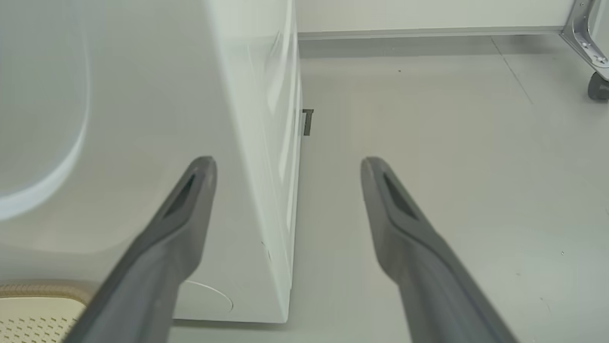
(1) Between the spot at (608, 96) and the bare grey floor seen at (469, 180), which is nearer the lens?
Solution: the bare grey floor seen at (469, 180)
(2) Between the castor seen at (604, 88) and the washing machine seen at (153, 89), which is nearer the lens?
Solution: the washing machine
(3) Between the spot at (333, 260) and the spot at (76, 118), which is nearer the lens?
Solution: the spot at (76, 118)
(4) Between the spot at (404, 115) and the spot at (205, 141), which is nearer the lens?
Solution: the spot at (205, 141)
